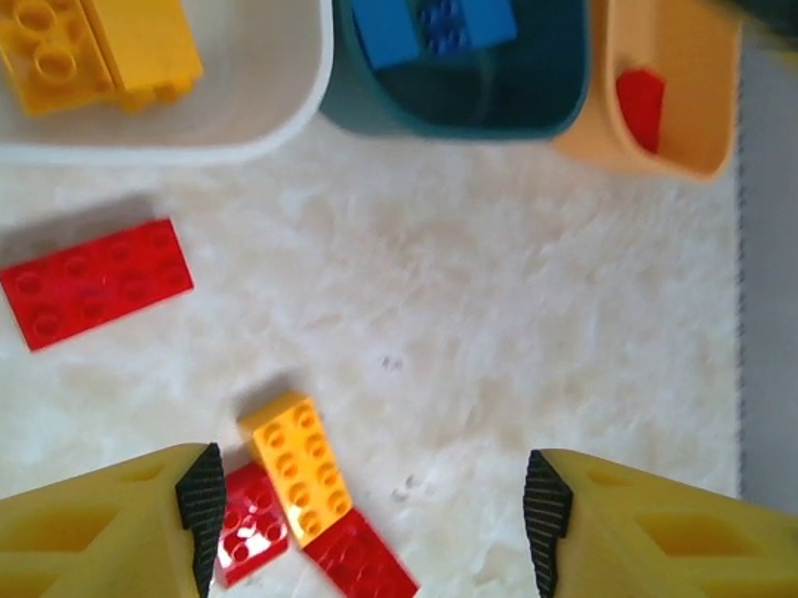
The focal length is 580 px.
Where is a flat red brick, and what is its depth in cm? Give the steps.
Position in the image: (95, 280)
Endpoints: (82, 243), (111, 320)
Size in the image = sqrt((111 - 82)^2 + (320 - 243)^2) = 82 px
Actual size: about 3.1 cm
Distance = focal length * actual size / size in the image = 580 * 3.1 / 82 = 21.9 cm
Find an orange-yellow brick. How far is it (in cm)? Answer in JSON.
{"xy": [296, 468], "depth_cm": 26.4}
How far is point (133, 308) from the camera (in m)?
0.23
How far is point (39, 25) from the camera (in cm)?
20.2
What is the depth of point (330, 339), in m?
0.30
